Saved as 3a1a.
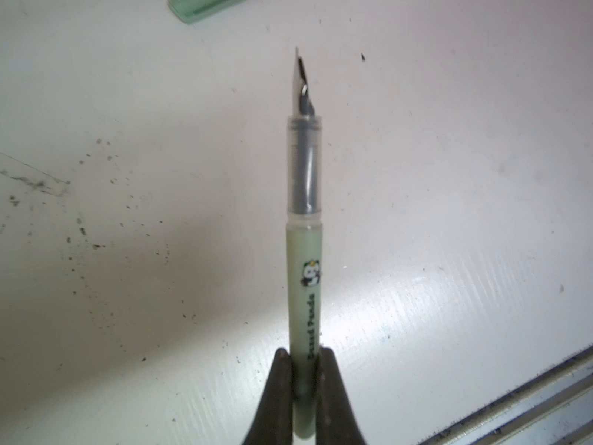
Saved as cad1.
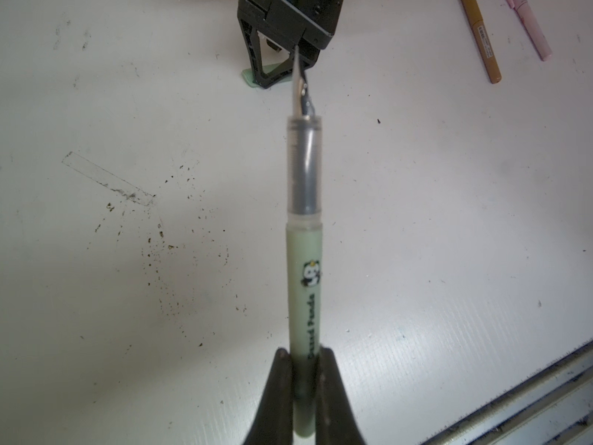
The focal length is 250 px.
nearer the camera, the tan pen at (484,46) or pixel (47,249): pixel (47,249)
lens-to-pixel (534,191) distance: 10.7 in
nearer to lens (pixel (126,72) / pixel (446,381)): pixel (446,381)
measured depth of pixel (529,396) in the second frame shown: 8.7 in
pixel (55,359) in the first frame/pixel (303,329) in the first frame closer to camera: pixel (303,329) in the first frame
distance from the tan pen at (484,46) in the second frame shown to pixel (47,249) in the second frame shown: 20.0 in
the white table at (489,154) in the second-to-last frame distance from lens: 7.9 in
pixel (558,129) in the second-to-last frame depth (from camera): 8.1 in
